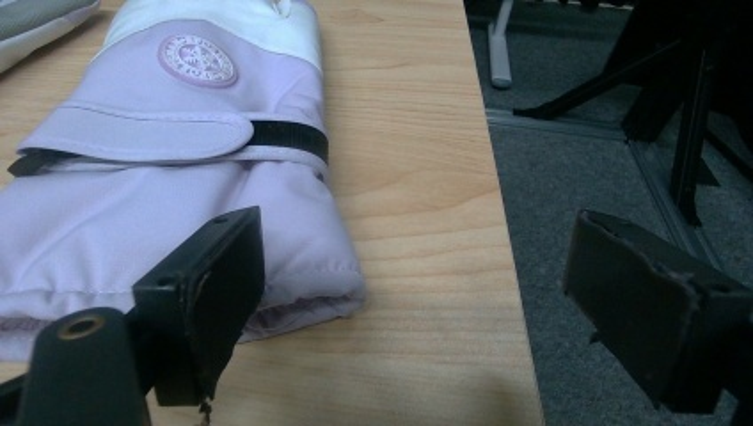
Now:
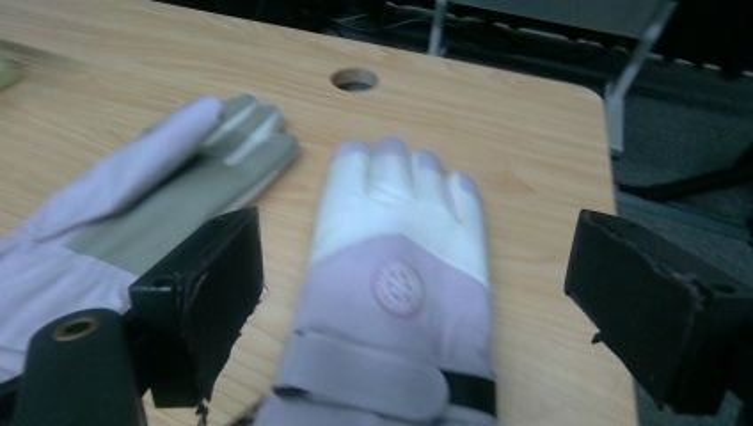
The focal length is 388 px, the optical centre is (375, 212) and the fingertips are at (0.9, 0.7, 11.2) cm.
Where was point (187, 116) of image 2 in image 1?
out of view
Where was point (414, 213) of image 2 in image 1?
[225, 7]
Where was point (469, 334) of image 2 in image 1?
[294, 100]
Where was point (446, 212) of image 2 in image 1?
[268, 9]
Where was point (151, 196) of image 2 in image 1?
out of view
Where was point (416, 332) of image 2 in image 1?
[226, 99]
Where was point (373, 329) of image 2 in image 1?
[165, 96]
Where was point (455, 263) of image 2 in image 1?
[278, 49]
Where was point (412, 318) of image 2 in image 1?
[221, 89]
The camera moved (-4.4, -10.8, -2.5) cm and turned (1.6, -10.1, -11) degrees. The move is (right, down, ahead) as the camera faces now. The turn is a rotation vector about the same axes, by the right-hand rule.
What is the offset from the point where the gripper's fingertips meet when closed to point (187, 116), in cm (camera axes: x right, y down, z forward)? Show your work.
Same point in image 1: out of view, so can't triangulate
Depth by eye ≈ 24.4 cm
Right of the camera ≈ -12.0 cm
Down from the camera ≈ -6.1 cm
Offset = (right, down, depth) - fingertips = (-12.0, -6.1, 24.4) - (0.9, 0.7, 11.2) = (-12.9, -6.8, 13.2) cm
Between the fingers? no
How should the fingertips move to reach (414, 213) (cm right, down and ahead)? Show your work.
Same point in image 1: (225, 7)
Lens distortion: small
Without the rotation = (225, 7) rotated by (-1.6, 10.1, 11) degrees = (338, 12)
Shift in y = 12 - 213 = -201 px
Pixels from centre = 12 - 212 = -200 px
Depth = (focal length * move down - pixels from centre * move ahead) / shift = (388 * (-10.8) - (-200) * (-2.5)) / (-201) = (-4190.4 - 500) / (-201) = -4690.4 / (-201) = 23.3 cm
Right of the camera = (x - centre x) * depth / focal length = (414 - 375) * 23.3 / 388 = 2.3 cm
Down from the camera = (y - centre y) * depth / focal length = (213 - 212) * 23.3 / 388 = 0.1 cm
Offset = (right, down, depth) - fingertips = (2.3, 0.1, 23.3) - (0.9, 0.7, 11.2) = (1.4, -0.6, 12.1) cm
Between the fingers? no
